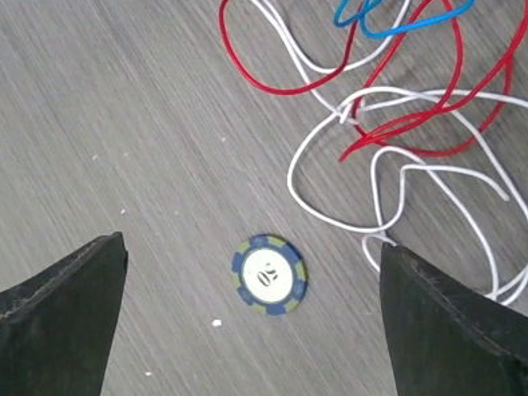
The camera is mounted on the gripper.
the small round chip at [268, 266] span across (mm) ... 39
